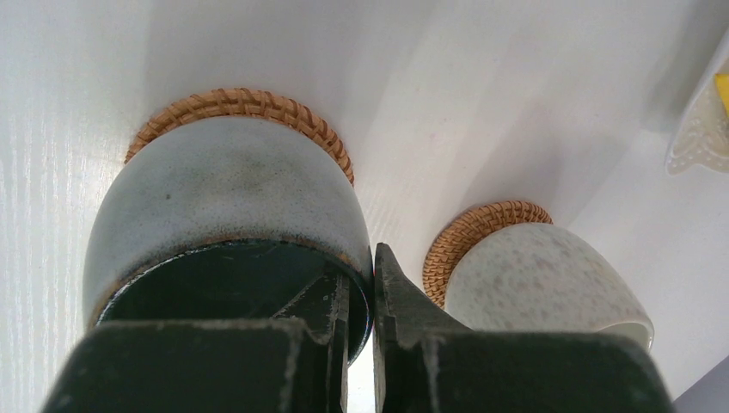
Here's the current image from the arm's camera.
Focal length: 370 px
- measured distance the round woven coaster at column 249, row 104 to the speckled white mug at column 533, row 276 (centimeters): 15.6
- the round woven coaster at column 249, row 104 distance from lens (centimeters): 15.9
- distance from camera to the speckled white mug at column 533, row 276 (centimeters): 18.3
